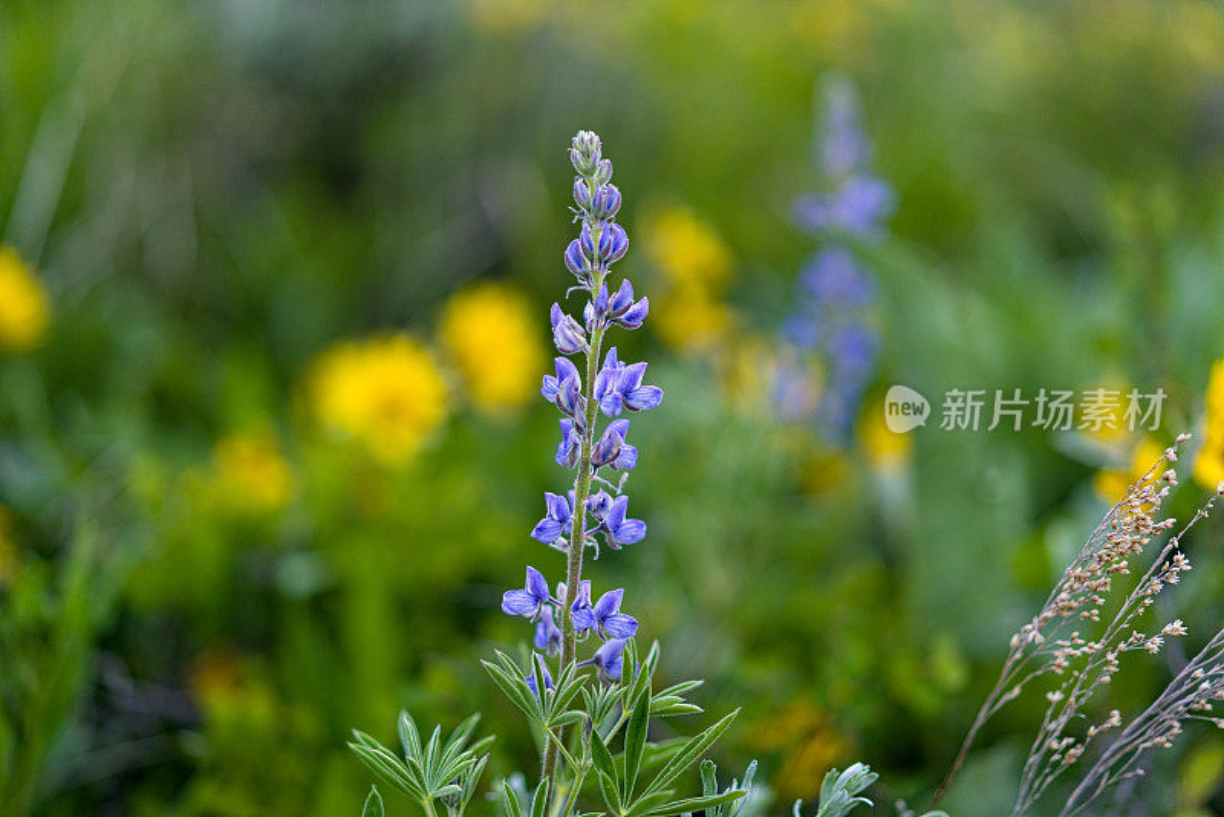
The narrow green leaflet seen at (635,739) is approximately 0.6 cm in width.
